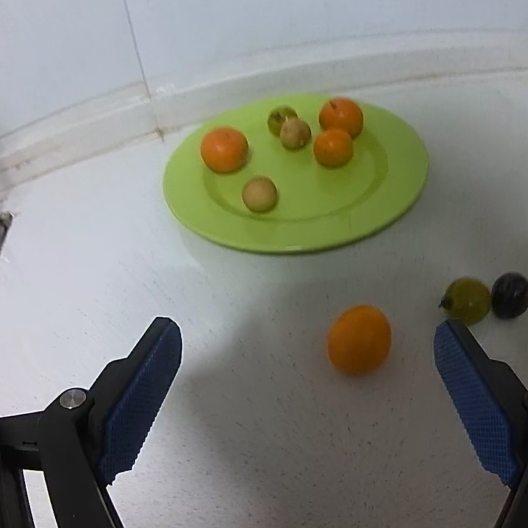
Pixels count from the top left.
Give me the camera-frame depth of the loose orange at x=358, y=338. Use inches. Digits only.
6.8
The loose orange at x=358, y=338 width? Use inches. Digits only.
1.3
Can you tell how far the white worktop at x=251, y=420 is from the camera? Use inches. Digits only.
6.7
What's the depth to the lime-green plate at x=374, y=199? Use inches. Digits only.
10.5
